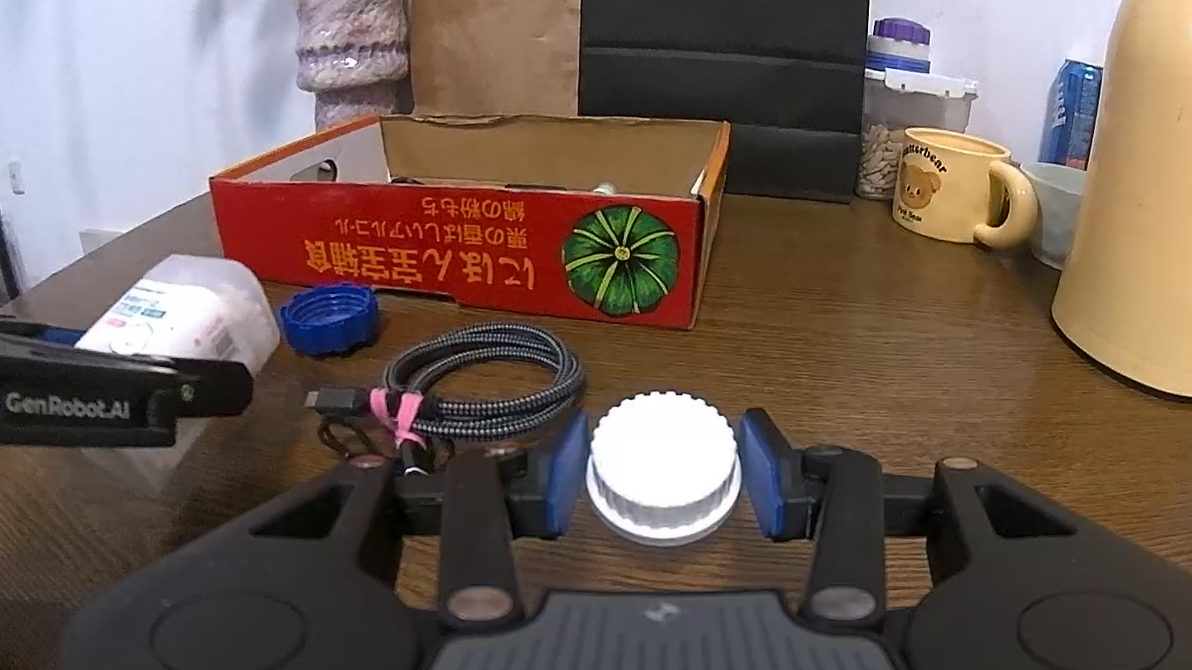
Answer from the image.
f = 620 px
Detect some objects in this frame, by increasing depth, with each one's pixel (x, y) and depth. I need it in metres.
- blue plastic cap: [760, 473], 0.111 m
- clear plastic container: [185, 306], 0.160 m
- black braided cable: [417, 369], 0.270 m
- blue plastic cap: [340, 318], 0.271 m
- red cardboard box: [599, 219], 0.297 m
- yellow bear mug: [951, 186], 0.447 m
- clear plastic container: [895, 100], 0.515 m

